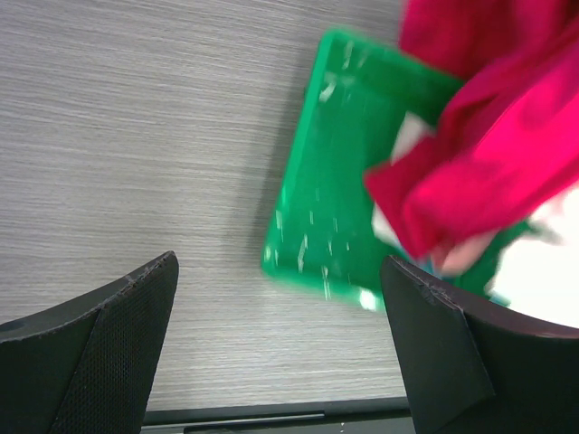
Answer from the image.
Moving the pink cloth seen at (501,155) toward the green tray seen at (322,246): is that a move to the left or to the right in this view? Left.
which way does the green tray seen at (322,246) move in the image to get to the pink cloth seen at (501,155), up or down? Up.
fingertips past the pink cloth seen at (501,155) after moving the gripper 30 cm forward? Yes or no? Yes.
